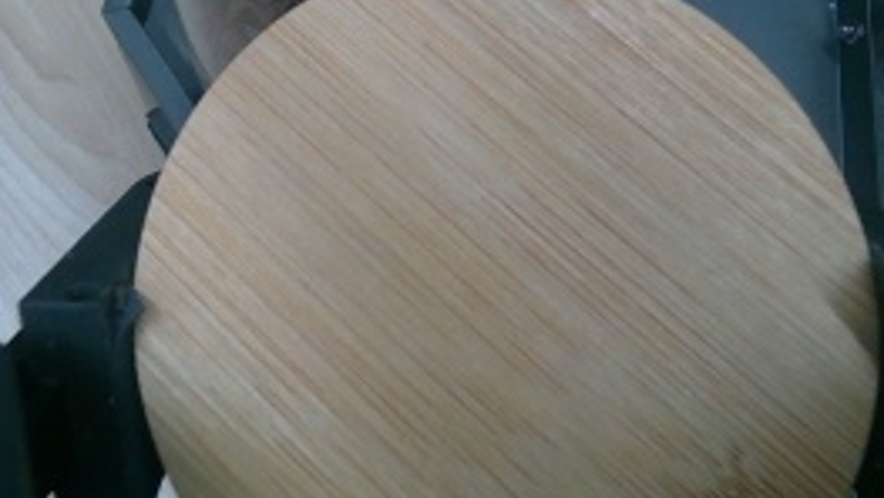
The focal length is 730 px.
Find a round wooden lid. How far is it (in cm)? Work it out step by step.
Position in the image: (505, 334)
Opposite edges: (142, 252), (865, 252)
Apparent size = 865 - 142 = 723 px
True size ≈ 7.2 cm
Depth = focal length * true size / apparent size = 730 * 7.2 / 723 = 7.3 cm
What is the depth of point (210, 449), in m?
0.07
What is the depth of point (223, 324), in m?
0.07
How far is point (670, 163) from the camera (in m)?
0.07
